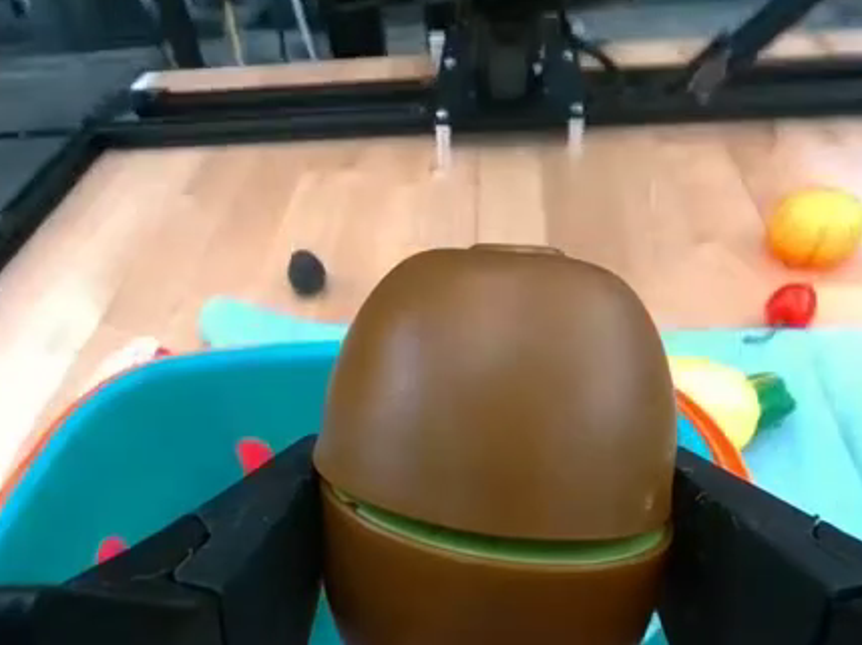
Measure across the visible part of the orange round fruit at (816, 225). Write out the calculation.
Actual size ≈ 4.5 cm
Endpoints: (816, 189), (816, 268)
Size in the image = 268 − 189 = 79 px
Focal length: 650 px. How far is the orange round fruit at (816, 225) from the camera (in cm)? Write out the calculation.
Depth = focal length × actual size / size in the image = 650 × 4.5 / 79 = 37.0 cm
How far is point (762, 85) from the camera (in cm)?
52.7
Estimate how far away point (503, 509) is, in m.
0.075
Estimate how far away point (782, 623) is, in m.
0.066
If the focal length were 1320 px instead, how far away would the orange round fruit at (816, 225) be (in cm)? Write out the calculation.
Depth = focal length × actual size / size in the image = 1320 × 4.5 / 79 = 75.2 cm
